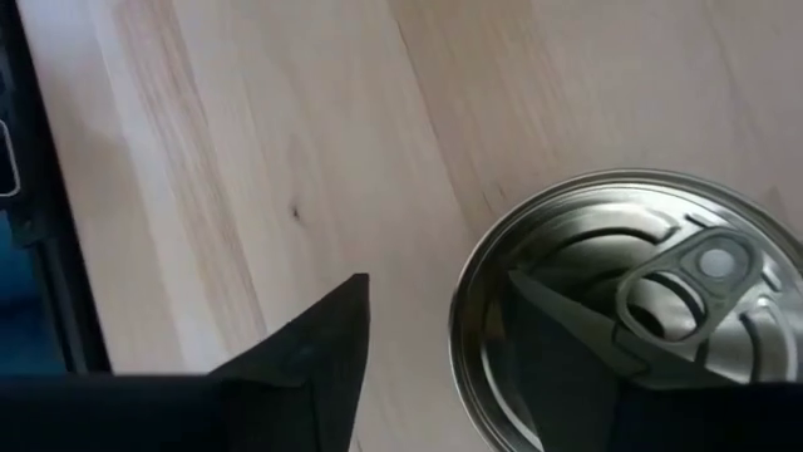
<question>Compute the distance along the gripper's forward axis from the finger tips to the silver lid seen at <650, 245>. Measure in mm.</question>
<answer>8mm</answer>
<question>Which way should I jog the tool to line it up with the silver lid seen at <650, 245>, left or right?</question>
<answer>right</answer>
